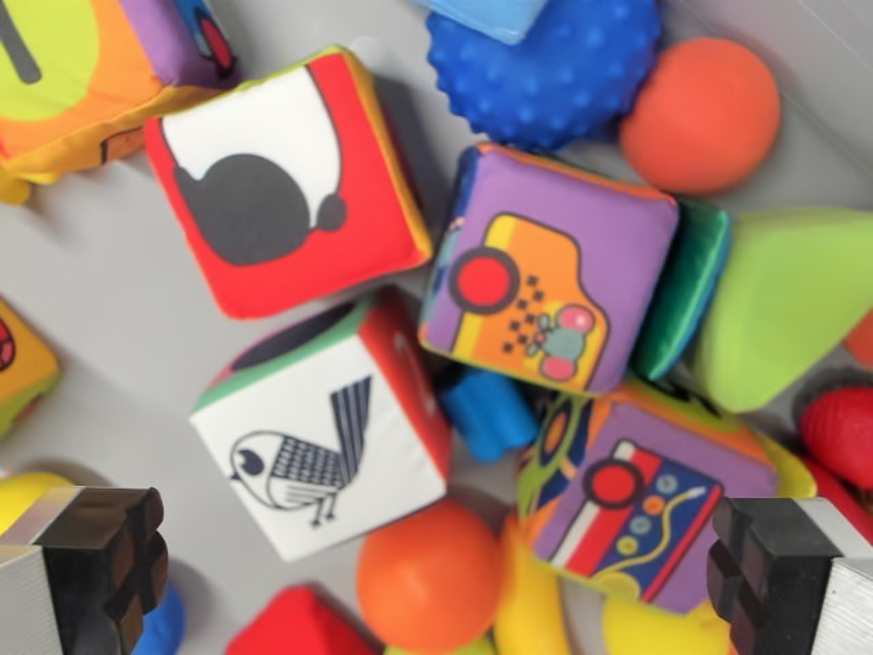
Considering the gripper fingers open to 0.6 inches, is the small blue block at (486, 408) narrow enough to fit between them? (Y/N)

N.

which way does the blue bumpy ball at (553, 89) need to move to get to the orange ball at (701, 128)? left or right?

Right.

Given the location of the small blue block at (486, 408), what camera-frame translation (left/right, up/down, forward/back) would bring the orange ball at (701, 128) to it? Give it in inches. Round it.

Left 3 inches, down 4 inches, forward 2 inches.

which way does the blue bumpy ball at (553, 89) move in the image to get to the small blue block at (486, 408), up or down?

Down.

